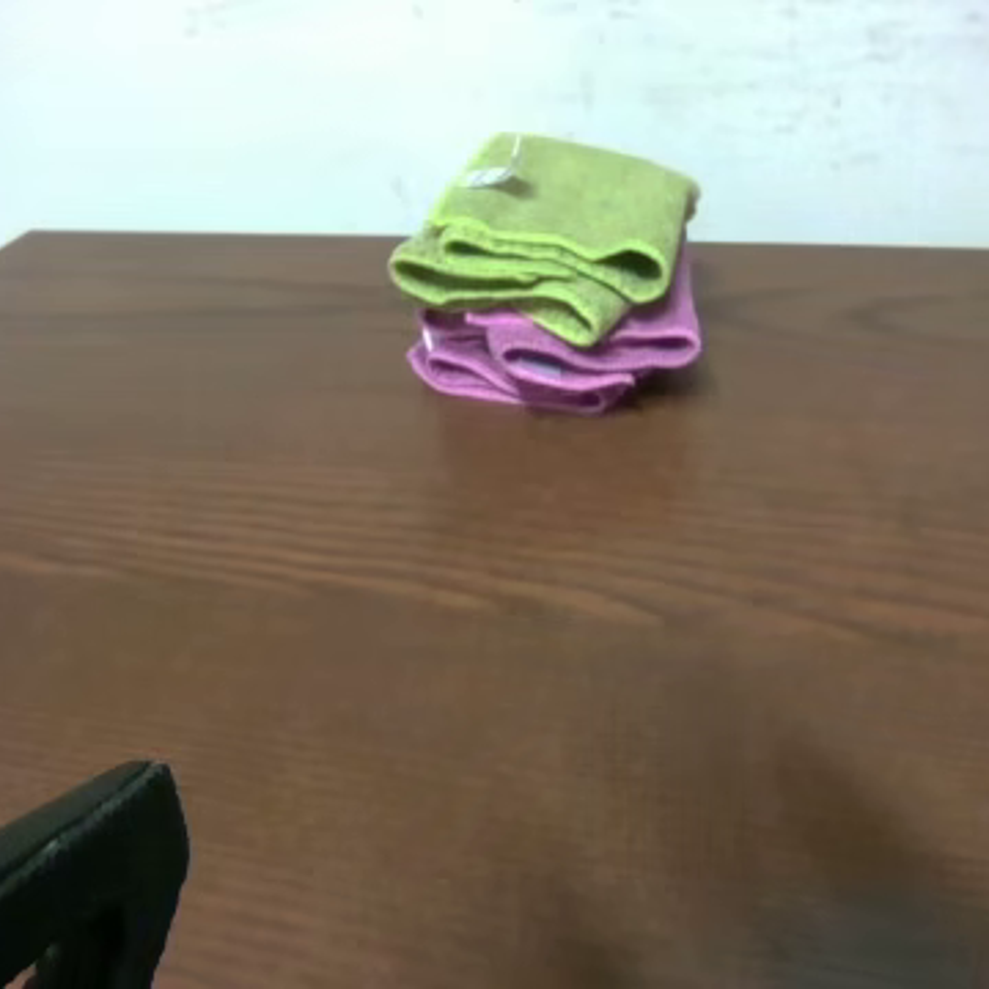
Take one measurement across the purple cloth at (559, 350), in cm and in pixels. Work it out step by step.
True size ≈ 13.7 cm
Edge pixels: (424, 381), (695, 320)
Apparent size = √((695 - 424)² + (381 - 320)²) = 278 px
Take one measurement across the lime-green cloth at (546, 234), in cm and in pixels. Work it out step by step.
True size ≈ 11.4 cm
Edge pixels: (436, 206), (672, 268)
Apparent size = √((672 - 436)² + (268 - 206)²) = 244 px
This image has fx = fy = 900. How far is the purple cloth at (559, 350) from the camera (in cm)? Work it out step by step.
Depth = focal length × true size / apparent size = 900 × 13.7 / 278 = 44.4 cm
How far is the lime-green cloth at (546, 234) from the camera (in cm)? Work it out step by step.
Depth = focal length × true size / apparent size = 900 × 11.4 / 244 = 42.0 cm
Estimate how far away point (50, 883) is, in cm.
7.5
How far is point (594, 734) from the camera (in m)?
0.289
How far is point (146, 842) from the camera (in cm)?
9.0
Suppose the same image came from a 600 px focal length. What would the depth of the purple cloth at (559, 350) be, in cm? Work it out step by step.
Depth = focal length × true size / apparent size = 600 × 13.7 / 278 = 29.6 cm
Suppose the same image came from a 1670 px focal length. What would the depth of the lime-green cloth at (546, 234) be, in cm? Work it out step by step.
Depth = focal length × true size / apparent size = 1670 × 11.4 / 244 = 78.0 cm
